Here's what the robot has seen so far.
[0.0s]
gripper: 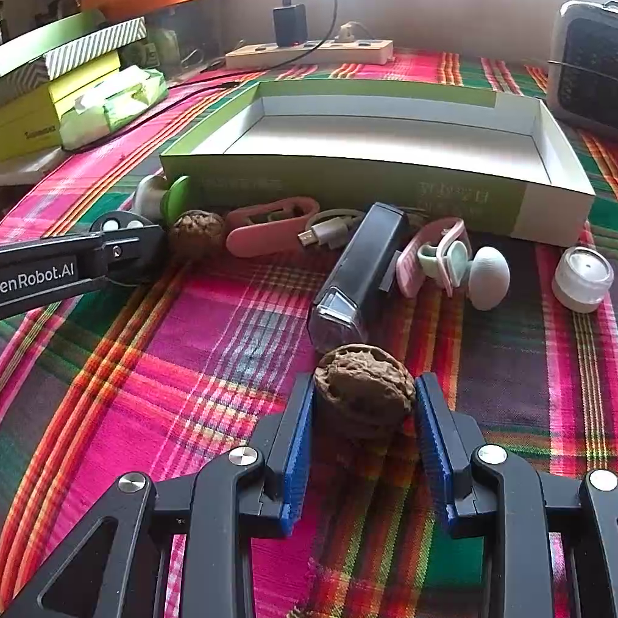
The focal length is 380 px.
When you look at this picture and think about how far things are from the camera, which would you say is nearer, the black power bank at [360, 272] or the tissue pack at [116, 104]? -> black power bank
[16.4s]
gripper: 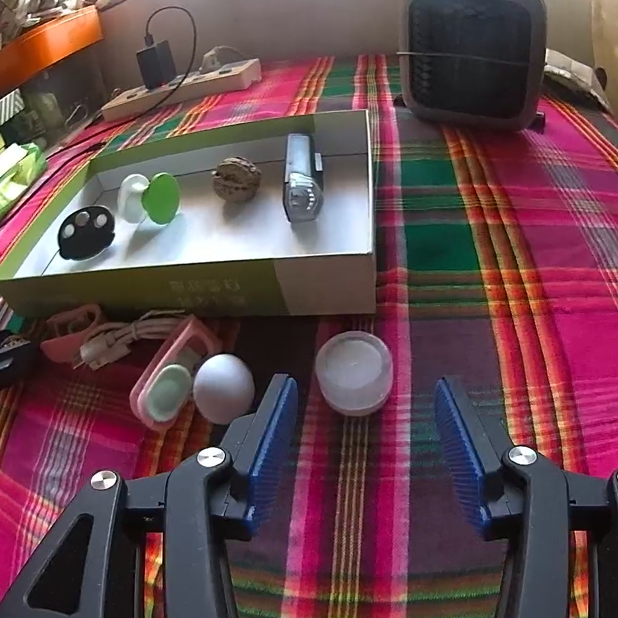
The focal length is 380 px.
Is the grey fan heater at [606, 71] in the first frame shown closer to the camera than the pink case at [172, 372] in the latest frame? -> nope
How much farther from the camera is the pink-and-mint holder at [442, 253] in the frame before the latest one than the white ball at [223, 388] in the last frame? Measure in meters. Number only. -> 0.022
